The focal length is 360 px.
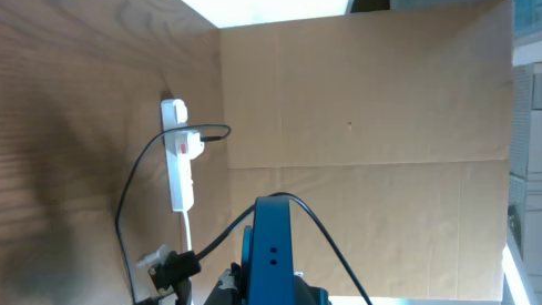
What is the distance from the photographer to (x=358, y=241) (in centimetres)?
104.5

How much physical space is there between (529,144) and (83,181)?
3.390 m

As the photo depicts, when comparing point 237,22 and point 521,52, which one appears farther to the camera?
point 521,52

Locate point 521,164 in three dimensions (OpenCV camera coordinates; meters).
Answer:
(2.110, 0.104, 3.041)

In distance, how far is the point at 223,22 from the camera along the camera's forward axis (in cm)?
97.7

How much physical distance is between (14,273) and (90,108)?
0.206 meters

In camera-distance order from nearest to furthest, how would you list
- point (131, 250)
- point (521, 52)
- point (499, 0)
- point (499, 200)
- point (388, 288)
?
point (131, 250)
point (499, 0)
point (499, 200)
point (388, 288)
point (521, 52)

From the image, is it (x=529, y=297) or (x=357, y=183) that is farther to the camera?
(x=529, y=297)

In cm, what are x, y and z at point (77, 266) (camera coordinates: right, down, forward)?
(-21.9, 12.9, 39.6)

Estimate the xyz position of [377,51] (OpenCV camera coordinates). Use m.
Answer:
(0.280, -0.265, 0.964)

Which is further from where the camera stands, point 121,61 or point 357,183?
point 357,183

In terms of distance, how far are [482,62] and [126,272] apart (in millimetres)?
942

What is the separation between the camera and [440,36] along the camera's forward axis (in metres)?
0.932

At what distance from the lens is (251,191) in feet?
3.531

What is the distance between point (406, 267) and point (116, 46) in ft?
3.085

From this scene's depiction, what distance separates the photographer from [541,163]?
289.3 cm

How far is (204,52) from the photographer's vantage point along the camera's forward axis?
902mm

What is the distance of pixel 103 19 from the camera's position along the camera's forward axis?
18.83 inches

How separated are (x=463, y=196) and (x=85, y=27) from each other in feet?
3.171

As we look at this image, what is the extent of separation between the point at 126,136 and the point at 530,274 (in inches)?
140.08

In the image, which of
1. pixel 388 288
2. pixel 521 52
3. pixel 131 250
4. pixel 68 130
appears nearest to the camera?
pixel 68 130

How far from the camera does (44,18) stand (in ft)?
1.217

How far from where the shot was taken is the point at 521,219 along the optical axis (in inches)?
118.09
